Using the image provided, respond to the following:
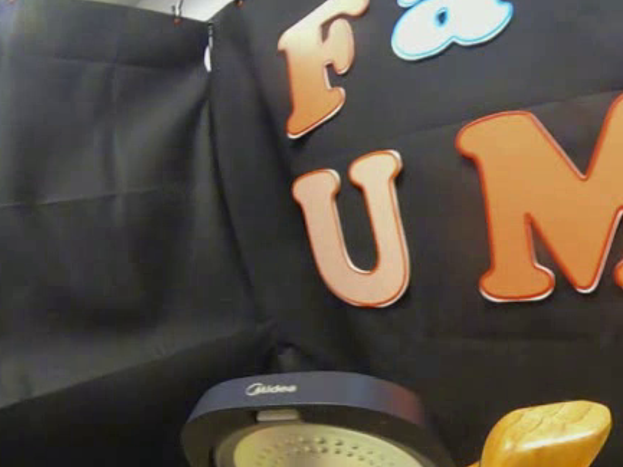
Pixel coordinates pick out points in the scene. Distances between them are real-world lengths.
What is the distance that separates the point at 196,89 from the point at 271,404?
3.683ft

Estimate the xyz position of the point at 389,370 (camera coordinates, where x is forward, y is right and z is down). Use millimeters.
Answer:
(855, 139, 299)

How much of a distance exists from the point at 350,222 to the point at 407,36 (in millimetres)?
398

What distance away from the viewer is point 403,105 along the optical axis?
2.466 ft

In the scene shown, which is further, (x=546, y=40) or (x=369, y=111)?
(x=369, y=111)

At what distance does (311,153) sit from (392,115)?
0.218 meters

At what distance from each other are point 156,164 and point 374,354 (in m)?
0.708

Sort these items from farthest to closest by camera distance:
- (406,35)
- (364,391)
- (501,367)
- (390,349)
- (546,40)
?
(390,349) > (406,35) > (501,367) > (546,40) > (364,391)

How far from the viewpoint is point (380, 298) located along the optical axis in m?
0.836

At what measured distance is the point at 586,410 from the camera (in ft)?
0.269

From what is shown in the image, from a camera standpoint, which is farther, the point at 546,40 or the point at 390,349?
the point at 390,349

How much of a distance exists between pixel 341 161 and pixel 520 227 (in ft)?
1.263

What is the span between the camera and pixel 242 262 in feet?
3.783

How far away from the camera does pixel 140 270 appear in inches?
38.33

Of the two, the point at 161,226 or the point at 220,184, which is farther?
the point at 220,184

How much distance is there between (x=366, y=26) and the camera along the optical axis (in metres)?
0.819

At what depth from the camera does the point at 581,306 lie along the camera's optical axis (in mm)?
548

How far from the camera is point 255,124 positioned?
110.5 centimetres

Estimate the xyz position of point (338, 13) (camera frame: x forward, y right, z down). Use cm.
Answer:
(87.8, 1.1, -51.5)

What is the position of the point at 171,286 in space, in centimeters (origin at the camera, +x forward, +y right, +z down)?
(101.1, -32.6, 12.4)

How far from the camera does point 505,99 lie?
61.3cm

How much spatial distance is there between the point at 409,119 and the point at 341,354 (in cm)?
59.8

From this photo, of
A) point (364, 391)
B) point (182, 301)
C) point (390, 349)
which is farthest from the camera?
point (182, 301)
